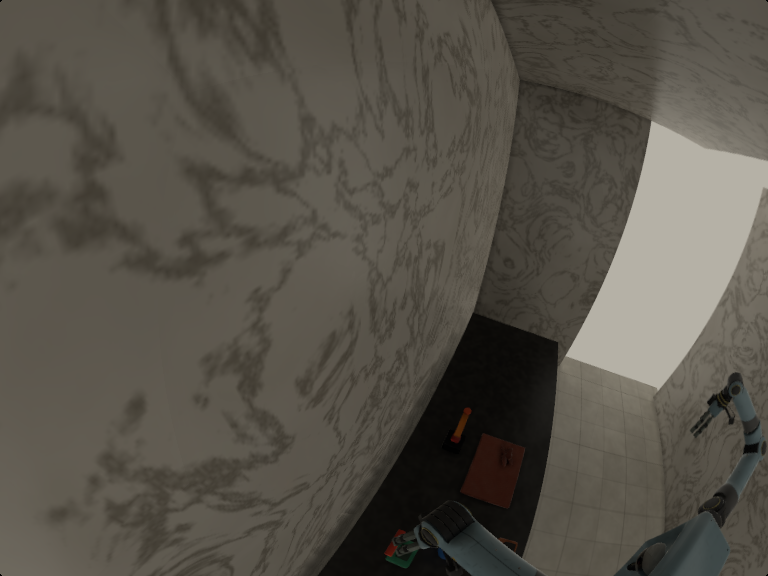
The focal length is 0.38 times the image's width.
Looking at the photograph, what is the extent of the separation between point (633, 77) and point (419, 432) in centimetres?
209.5

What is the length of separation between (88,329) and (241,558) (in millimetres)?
529

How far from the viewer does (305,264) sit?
1.011 ft

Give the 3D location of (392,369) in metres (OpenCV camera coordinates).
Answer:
(0.023, 0.224, 0.771)

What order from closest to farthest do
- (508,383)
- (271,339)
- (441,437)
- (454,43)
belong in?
1. (271,339)
2. (454,43)
3. (441,437)
4. (508,383)

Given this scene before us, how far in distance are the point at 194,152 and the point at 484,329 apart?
1.993 m

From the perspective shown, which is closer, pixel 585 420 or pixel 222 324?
pixel 222 324

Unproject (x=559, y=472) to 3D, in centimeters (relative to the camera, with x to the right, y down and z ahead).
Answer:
(146.4, 154.0, 174.6)

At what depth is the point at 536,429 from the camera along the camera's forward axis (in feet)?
4.087

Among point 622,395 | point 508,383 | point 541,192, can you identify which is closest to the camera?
point 508,383

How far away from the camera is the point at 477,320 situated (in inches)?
78.87

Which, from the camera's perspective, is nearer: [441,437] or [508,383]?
[441,437]

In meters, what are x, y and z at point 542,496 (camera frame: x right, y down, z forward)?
(1.236, 1.625, 1.594)

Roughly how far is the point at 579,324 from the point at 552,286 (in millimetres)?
535

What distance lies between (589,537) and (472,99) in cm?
283.5

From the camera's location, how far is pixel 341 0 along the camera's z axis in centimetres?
18.8

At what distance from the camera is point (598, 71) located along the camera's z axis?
3.004 feet

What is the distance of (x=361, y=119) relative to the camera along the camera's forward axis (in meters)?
0.304

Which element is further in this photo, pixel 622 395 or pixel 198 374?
pixel 622 395

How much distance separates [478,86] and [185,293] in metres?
0.930

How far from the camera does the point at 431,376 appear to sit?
1.595 m

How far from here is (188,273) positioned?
0.593 feet

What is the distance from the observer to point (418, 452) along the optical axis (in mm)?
1168
